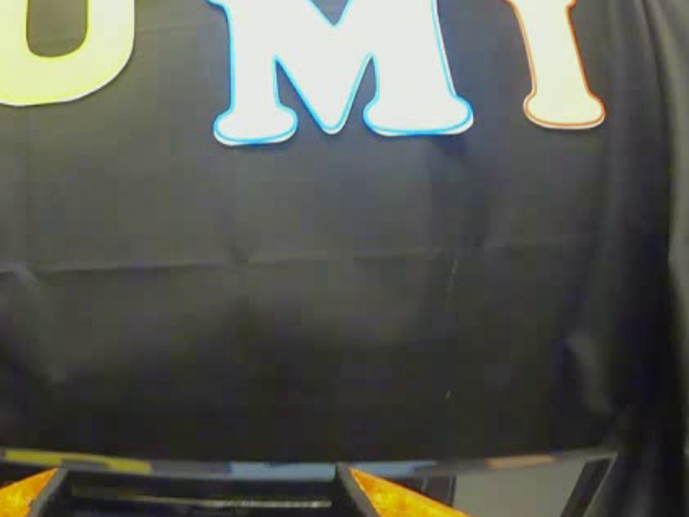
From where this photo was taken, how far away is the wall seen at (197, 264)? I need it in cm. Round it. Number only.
72
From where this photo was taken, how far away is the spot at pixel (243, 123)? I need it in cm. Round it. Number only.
70
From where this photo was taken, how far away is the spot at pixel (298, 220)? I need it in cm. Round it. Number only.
73
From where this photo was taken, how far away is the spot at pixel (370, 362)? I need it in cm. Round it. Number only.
77
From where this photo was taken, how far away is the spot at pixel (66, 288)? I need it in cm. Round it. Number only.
70
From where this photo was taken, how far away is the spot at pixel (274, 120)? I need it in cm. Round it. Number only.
71
